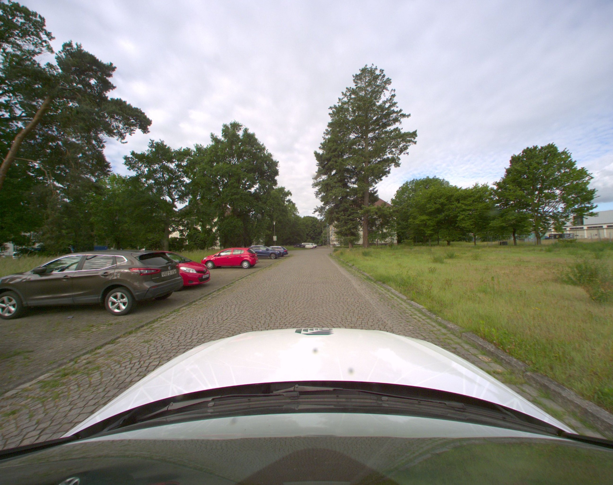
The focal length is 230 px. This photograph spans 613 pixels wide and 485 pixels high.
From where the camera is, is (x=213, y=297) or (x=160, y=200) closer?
(x=213, y=297)

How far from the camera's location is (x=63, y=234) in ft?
67.8

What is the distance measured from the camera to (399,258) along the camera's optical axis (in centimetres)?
1899

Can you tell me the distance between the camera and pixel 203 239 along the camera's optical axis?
60.7 metres

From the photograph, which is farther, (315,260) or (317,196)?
(317,196)

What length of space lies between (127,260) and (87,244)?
176 feet

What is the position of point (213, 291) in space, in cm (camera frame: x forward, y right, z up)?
(846, -360, -184)

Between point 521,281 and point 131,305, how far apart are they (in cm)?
1173

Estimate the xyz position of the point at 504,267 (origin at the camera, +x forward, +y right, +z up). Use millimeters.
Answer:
(11506, 9691, -1282)

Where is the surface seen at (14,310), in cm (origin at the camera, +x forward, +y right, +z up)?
(561, -724, -167)

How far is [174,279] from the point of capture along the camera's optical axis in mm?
6740

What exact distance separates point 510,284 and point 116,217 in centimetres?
7069

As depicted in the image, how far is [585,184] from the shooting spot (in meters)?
22.7

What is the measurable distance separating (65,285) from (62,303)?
444mm

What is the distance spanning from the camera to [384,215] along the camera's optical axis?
33.2m

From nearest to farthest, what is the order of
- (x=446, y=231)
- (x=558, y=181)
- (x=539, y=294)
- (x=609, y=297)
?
(x=609, y=297) < (x=539, y=294) < (x=558, y=181) < (x=446, y=231)

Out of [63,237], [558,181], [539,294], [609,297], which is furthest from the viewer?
[558,181]

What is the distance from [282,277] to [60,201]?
23106mm

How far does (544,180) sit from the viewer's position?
79.1ft

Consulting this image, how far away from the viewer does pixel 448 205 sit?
38611 millimetres

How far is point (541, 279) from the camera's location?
25.9ft

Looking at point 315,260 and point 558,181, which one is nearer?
point 315,260

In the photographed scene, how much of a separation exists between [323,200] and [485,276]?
31899 millimetres
